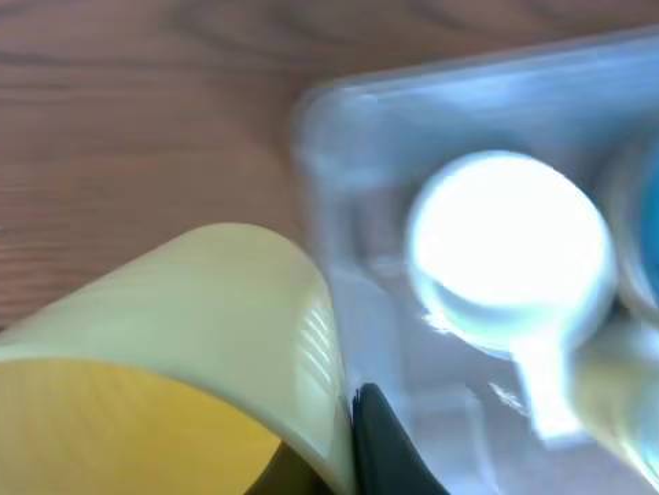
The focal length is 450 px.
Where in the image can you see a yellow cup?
(142, 359)

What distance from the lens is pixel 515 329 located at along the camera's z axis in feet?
0.944

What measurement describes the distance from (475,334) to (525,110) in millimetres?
194

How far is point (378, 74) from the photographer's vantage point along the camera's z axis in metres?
0.362

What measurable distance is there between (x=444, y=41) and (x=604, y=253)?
0.689 ft

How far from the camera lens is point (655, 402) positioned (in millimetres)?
217

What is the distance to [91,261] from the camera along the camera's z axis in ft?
1.151

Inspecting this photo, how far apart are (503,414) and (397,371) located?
0.086 meters

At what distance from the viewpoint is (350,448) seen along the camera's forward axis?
0.067m

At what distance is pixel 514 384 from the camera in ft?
1.104

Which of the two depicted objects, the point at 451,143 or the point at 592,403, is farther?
the point at 451,143

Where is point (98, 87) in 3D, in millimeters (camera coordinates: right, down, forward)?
(-188, -130, 364)

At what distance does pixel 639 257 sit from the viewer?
256 mm

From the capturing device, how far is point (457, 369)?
0.338 m

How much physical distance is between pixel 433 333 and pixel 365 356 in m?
0.055

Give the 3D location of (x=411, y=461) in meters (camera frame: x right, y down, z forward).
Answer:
(0.011, 0.029, 0.061)
